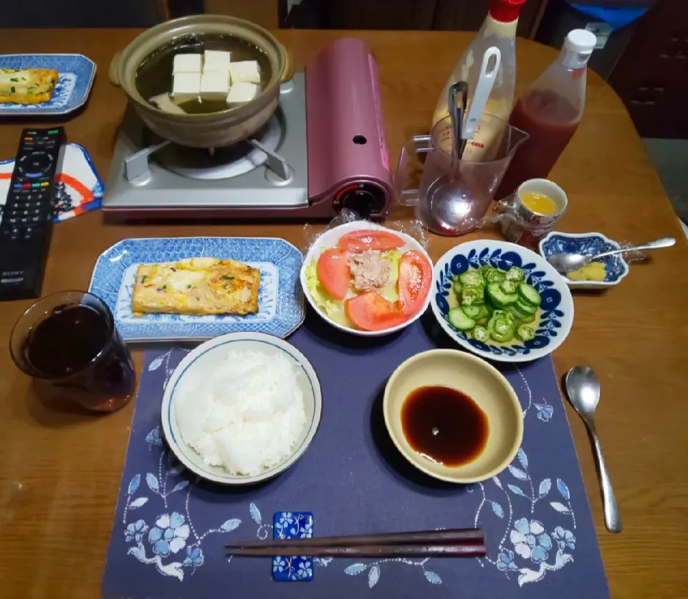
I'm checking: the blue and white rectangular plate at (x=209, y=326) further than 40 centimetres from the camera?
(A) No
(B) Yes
(B) Yes

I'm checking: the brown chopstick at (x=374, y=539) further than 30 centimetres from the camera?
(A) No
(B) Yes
(B) Yes

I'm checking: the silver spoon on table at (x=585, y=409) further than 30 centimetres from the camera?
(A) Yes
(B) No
(A) Yes

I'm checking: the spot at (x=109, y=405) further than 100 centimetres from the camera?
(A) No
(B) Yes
(A) No

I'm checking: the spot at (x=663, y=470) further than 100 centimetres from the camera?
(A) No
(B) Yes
(A) No

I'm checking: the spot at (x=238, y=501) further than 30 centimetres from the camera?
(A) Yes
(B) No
(A) Yes

